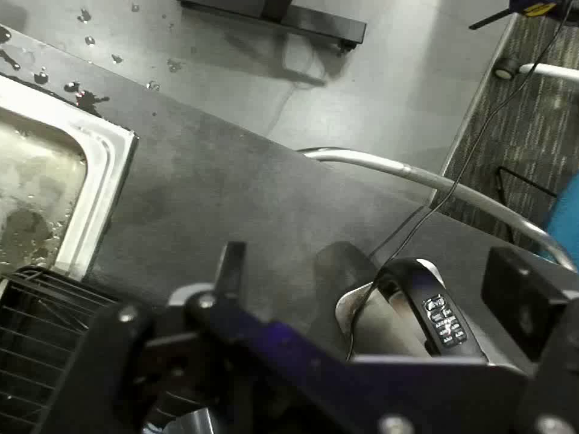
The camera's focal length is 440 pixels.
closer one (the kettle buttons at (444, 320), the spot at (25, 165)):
kettle buttons at (444, 320)
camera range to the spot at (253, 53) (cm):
141.0
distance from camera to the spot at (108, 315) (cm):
10.5
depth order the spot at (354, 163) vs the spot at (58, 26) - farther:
spot at (58, 26)
